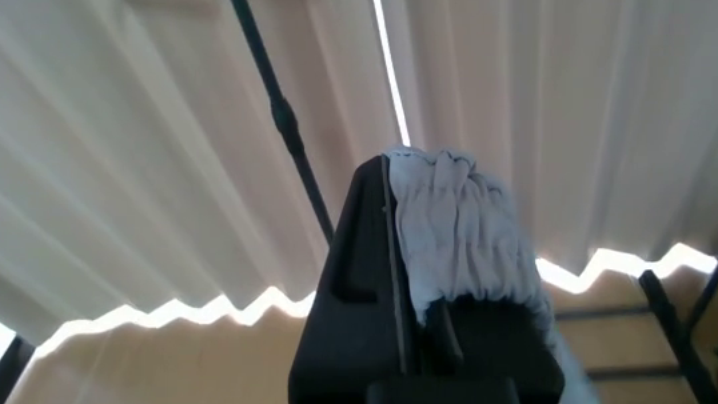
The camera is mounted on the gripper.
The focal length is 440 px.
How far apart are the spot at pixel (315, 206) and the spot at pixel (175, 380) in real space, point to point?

Approximately 86.0 cm.

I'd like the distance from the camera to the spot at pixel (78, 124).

Looks like 88.2 cm.

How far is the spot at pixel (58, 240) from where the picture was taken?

It's roughly 116.8 cm from the lens.

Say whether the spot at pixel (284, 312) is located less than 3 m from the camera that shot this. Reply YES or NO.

YES

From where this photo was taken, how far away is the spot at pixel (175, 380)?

127.9 cm from the camera.

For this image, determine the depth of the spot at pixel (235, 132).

It's roughly 88.5 cm from the lens.

